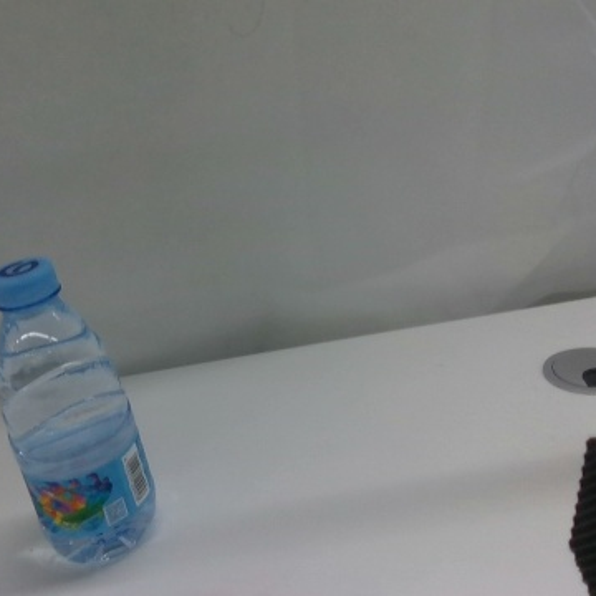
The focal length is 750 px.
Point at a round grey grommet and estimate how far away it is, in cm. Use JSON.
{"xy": [593, 371], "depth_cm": 48.8}
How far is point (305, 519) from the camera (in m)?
0.409
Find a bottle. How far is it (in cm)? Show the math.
Location: (67, 406)
Edge pixels: (10, 263), (119, 556)
Apparent size = sqrt((119 - 10)**2 + (556 - 263)**2) = 313 px
Actual size ~ 16.7 cm
Distance from the camera = focal length * actual size / apparent size = 750 * 16.7 / 313 = 40.0 cm
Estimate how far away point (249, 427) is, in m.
0.501
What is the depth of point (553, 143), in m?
0.575
